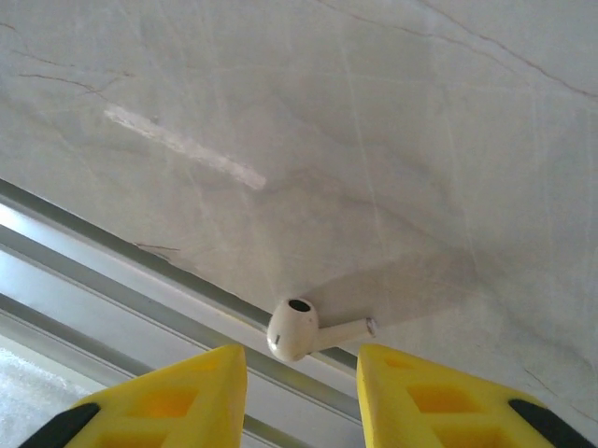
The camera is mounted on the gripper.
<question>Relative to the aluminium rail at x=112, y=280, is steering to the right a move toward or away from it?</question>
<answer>Away from</answer>
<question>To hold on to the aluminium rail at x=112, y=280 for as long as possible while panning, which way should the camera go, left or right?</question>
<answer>Left</answer>
